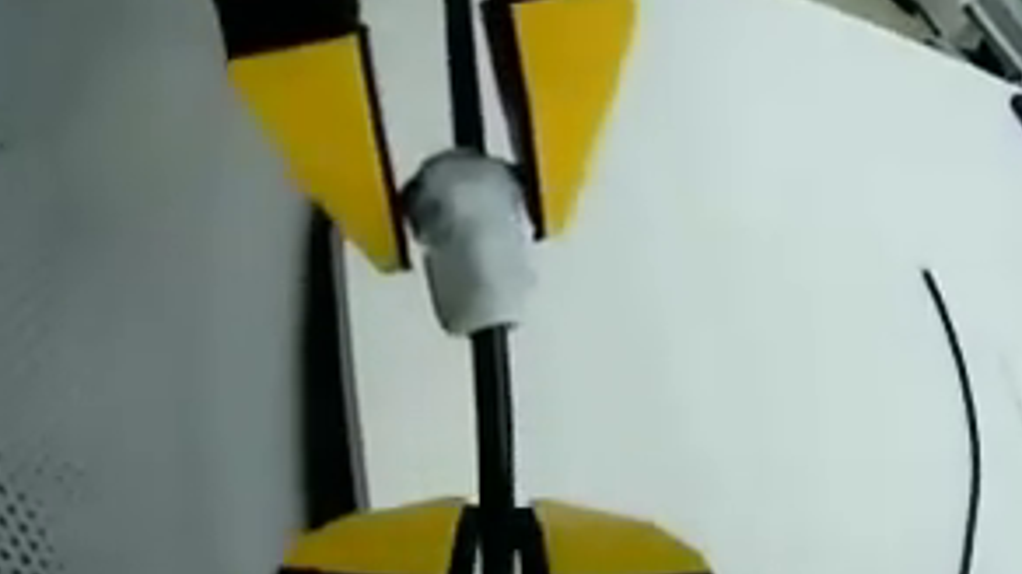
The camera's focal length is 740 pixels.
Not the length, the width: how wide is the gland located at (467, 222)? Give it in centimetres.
1.9 centimetres

